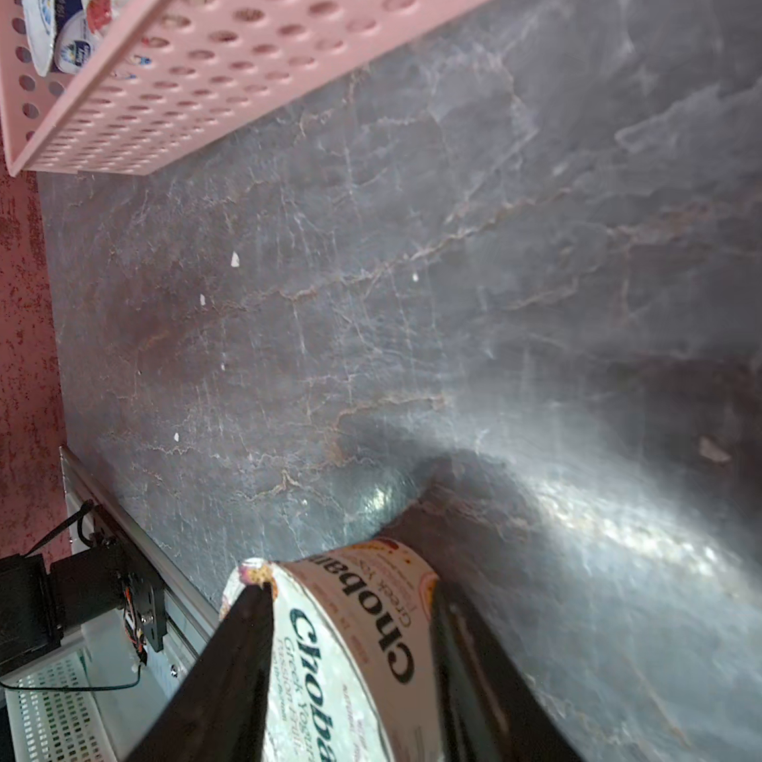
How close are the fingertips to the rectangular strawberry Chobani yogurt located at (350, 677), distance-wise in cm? around 4.2 cm
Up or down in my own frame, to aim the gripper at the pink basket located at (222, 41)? up
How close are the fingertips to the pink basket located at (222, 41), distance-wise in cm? around 15.5 cm
